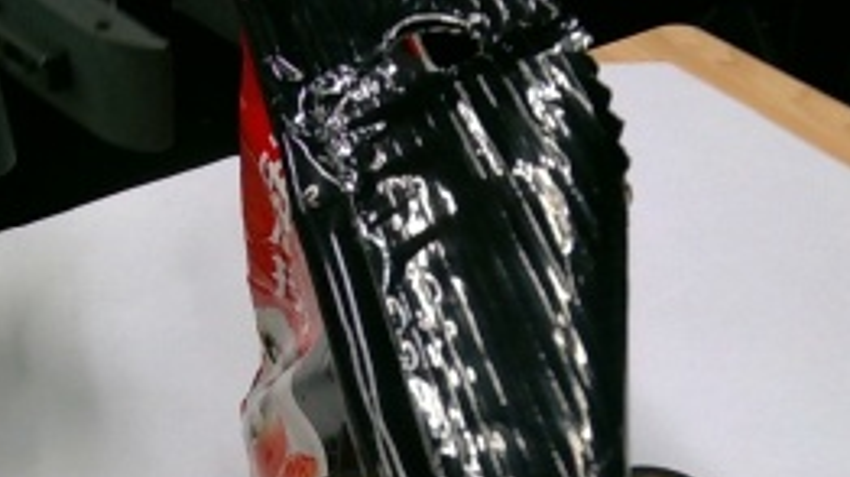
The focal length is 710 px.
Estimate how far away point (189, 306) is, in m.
0.400
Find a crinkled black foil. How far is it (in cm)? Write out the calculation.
Pixel: (446, 267)
Edges: (336, 363), (625, 286)
Size in pixels = sqrt((625 - 336)^2 + (363 - 286)^2) = 299 px
Physical size: about 3.0 cm
Depth = focal length * physical size / size in pixels = 710 * 3.0 / 299 = 7.1 cm
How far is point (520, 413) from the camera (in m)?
0.066
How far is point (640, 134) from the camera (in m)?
0.466
